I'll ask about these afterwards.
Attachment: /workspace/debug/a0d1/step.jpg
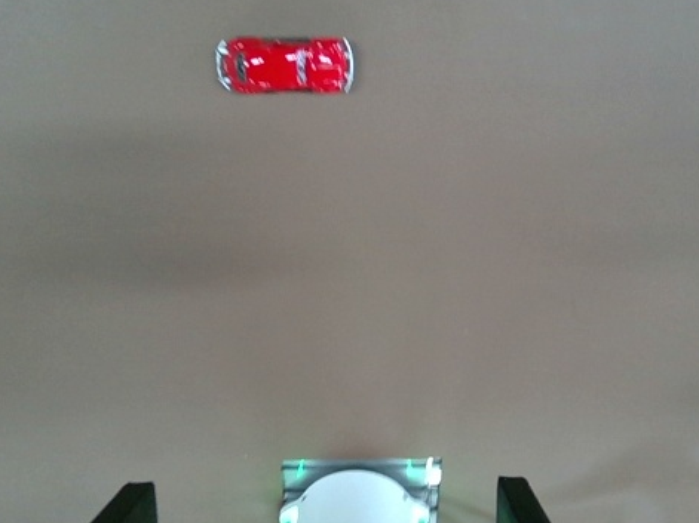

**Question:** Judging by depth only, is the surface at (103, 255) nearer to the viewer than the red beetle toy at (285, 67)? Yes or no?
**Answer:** no

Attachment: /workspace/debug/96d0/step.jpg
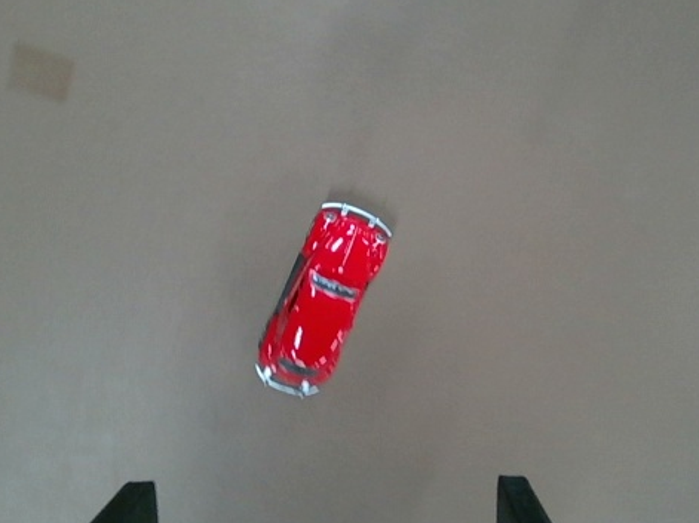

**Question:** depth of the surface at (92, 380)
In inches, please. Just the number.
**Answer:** 13.5

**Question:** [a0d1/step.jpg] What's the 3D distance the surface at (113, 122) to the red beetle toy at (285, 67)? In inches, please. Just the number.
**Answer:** 6.8

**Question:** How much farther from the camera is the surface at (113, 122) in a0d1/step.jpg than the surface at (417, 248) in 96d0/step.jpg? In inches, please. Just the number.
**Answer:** 7.5

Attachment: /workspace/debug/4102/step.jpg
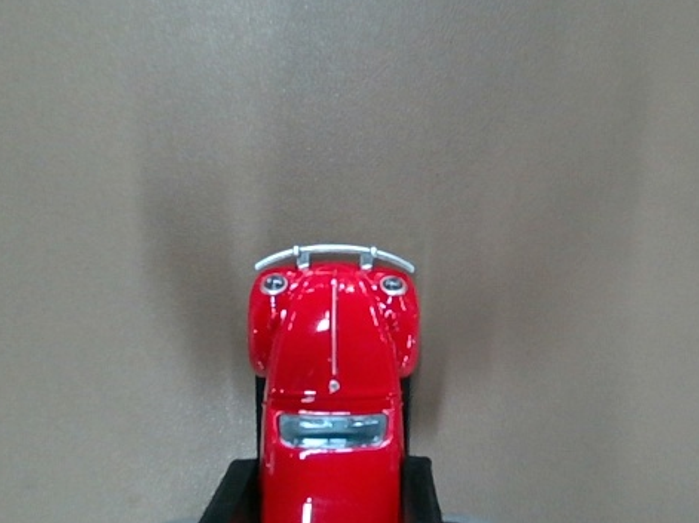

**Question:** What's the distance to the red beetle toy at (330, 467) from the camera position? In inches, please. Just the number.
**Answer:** 5.1

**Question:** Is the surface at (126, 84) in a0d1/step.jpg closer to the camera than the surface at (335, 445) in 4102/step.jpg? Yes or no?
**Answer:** no

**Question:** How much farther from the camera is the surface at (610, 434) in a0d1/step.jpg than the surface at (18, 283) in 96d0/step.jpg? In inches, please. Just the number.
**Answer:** 14.1

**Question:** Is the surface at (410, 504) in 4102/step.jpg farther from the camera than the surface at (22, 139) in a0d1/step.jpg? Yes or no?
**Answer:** no

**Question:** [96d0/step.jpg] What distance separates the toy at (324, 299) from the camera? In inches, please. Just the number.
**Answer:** 12.6

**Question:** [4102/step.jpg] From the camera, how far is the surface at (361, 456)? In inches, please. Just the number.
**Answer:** 5.2

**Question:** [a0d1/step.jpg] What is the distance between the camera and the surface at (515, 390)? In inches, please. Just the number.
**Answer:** 25.9

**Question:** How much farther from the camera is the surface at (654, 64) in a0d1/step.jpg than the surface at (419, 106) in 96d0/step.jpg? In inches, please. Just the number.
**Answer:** 7.2

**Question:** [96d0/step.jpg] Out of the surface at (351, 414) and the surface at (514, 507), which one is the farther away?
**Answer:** surface at (351, 414)

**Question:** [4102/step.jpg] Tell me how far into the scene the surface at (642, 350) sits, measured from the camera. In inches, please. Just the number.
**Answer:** 6.6

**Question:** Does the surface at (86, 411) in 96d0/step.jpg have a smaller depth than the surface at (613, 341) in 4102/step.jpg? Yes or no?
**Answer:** no

